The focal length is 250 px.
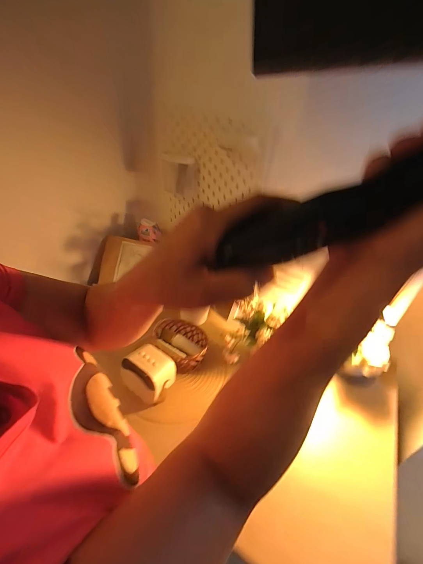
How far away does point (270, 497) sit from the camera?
19.51 inches

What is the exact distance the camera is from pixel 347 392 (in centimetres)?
63.6

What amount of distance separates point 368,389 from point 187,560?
2.085 ft

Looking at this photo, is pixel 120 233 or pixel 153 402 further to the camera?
pixel 120 233

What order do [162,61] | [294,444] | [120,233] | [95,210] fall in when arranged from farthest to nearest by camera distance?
1. [120,233]
2. [95,210]
3. [162,61]
4. [294,444]

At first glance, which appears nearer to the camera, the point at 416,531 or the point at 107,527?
the point at 107,527

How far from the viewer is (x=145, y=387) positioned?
21.31 inches

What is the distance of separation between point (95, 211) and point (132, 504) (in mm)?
833

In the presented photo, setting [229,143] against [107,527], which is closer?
[107,527]

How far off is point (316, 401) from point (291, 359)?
0.038 meters

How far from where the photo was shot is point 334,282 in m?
0.175

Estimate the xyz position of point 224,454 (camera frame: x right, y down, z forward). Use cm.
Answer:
(1.1, 14.5, 21.1)

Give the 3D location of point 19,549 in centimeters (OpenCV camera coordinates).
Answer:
(-9.6, 13.3, 12.5)

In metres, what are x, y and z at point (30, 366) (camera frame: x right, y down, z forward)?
(-0.156, 0.072, 0.217)

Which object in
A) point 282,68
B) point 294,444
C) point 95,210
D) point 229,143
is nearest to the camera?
point 294,444

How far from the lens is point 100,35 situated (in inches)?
21.06

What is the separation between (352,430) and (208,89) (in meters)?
0.843

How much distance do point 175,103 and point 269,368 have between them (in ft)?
2.344

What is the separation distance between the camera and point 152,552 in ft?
0.520

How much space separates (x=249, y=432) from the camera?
213 mm

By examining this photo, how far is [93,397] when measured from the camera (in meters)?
0.255

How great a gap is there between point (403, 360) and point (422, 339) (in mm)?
75

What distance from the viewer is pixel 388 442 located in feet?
1.775
